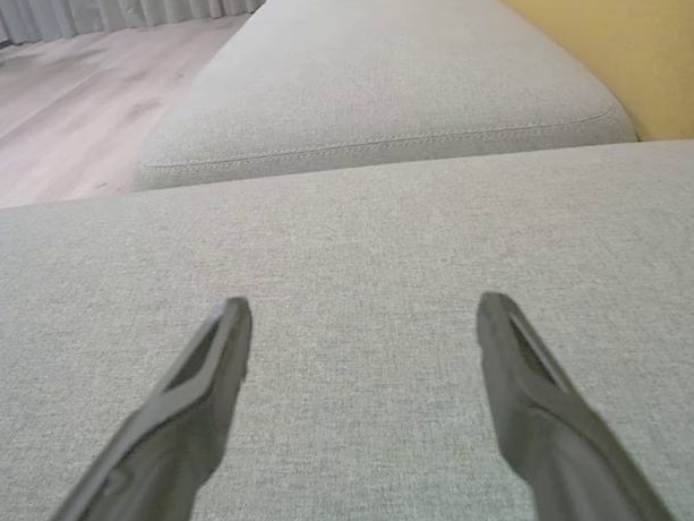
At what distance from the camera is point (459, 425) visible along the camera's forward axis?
198 mm

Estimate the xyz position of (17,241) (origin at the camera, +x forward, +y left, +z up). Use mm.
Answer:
(368, 216, 12)

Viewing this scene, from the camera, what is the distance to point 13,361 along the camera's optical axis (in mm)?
253

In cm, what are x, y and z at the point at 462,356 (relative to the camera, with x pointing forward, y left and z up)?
(22.4, -4.7, -3.9)

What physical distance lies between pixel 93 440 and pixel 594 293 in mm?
217

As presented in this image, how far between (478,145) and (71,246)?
386 mm

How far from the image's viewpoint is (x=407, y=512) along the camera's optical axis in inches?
6.86

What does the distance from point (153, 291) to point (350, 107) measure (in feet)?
1.241

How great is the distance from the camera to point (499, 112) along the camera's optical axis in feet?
1.862

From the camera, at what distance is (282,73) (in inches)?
27.51

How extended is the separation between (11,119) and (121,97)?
0.406 metres

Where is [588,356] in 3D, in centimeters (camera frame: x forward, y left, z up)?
(21.8, -9.5, -3.8)

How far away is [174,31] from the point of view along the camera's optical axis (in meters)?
3.251

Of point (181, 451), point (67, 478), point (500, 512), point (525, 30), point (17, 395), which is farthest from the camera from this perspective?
point (525, 30)

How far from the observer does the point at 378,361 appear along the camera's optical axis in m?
0.226

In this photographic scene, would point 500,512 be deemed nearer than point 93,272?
Yes

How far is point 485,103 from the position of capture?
57.6 cm

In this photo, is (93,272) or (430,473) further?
(93,272)

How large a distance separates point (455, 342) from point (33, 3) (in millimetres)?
4197

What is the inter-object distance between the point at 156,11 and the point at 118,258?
3711mm

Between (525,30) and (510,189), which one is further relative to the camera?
(525,30)

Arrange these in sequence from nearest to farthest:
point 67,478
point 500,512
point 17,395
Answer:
point 500,512
point 67,478
point 17,395

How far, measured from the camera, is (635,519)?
2.38 inches
